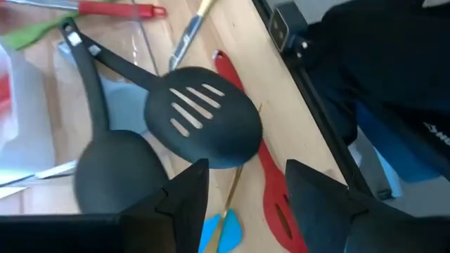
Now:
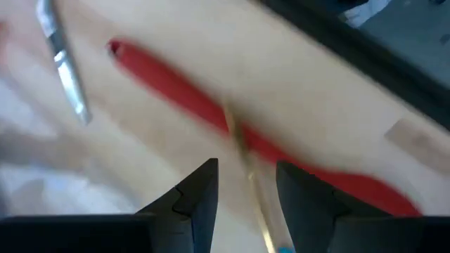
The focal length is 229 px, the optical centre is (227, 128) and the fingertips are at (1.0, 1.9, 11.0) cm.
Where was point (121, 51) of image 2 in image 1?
[221, 57]
